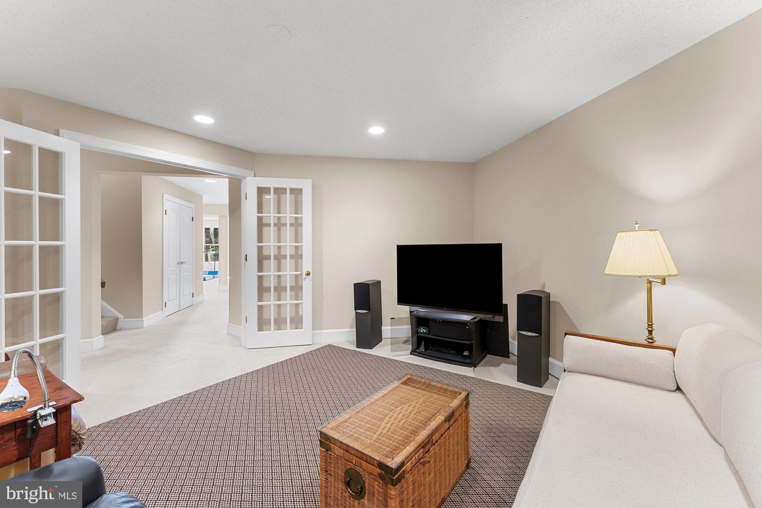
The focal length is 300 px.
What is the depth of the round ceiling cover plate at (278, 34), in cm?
164.1
